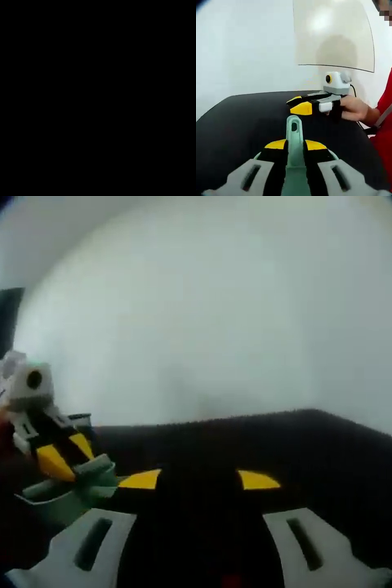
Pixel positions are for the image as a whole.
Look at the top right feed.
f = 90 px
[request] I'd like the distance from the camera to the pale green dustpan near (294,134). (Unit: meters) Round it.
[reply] 0.13 m
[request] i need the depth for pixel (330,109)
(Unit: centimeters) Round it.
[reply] 19 cm
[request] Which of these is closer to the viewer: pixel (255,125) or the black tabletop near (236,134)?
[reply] the black tabletop near (236,134)
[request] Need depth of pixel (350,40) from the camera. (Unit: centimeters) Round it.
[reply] 36 cm
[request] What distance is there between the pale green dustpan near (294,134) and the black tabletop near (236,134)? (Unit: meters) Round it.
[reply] 0.17 m
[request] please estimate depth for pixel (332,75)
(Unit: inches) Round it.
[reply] 8 in
